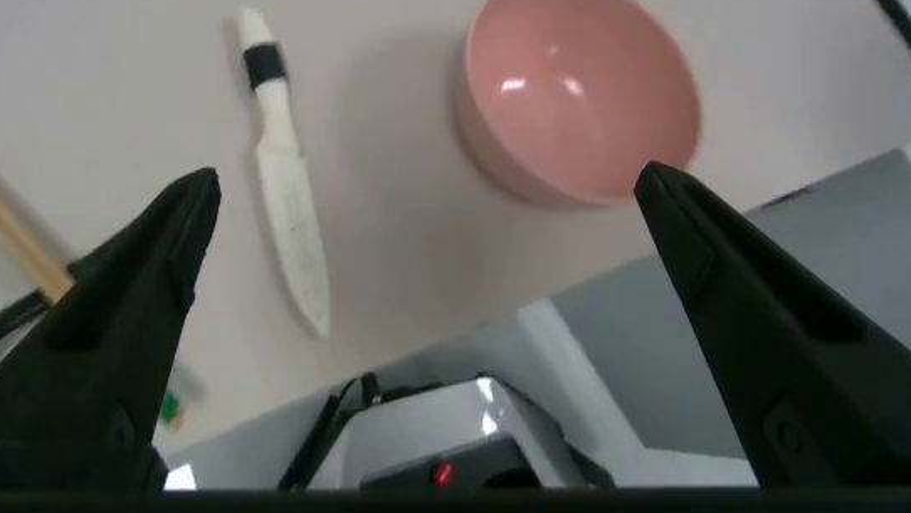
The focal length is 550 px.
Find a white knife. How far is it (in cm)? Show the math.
Location: (281, 158)
Edge pixels: (261, 177), (305, 168)
Apparent span = sqrt((305 - 261)**2 + (177 - 168)**2) = 45 px
Actual span ~ 2.7 cm
Depth = focal length * actual span / apparent span = 550 * 2.7 / 45 = 33.0 cm
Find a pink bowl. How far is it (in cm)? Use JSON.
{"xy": [580, 108], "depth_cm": 37.1}
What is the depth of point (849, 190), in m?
0.54
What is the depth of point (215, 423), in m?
0.27
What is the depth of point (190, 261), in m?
0.11
